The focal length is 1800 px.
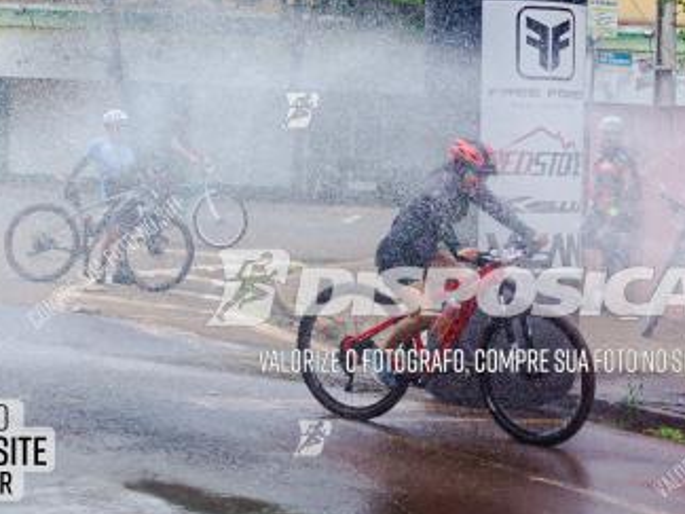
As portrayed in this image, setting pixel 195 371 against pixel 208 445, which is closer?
pixel 208 445

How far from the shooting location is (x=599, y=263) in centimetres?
1860

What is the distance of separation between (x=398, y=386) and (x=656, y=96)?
15849 mm

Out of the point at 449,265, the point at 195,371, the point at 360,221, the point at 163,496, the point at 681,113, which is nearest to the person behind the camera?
the point at 163,496

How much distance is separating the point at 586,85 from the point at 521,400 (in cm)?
258

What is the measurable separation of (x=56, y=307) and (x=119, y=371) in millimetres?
3838

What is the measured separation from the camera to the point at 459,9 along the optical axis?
40.1 ft

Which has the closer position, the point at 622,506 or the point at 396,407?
the point at 622,506

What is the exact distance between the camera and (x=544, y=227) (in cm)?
1257

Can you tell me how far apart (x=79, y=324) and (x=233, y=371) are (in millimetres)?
2676

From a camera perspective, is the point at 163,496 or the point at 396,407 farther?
the point at 396,407

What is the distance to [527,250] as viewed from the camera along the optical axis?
1129 cm

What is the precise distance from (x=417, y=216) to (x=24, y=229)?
8481 millimetres

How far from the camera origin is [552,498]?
960 centimetres

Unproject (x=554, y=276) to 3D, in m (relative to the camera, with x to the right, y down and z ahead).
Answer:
(1.37, 0.12, 11.58)

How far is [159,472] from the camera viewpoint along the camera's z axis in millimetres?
9852

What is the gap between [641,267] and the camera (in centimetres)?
1872

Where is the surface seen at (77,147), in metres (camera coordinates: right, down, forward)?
(-7.35, -3.05, 51.31)

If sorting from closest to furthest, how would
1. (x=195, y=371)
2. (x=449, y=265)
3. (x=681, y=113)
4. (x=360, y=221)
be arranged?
(x=449, y=265) → (x=195, y=371) → (x=681, y=113) → (x=360, y=221)

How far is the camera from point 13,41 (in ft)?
162

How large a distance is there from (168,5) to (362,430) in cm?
3693

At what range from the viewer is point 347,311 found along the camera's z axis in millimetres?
11745

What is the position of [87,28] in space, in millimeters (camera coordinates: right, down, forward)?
(-6651, -5986, 48506)
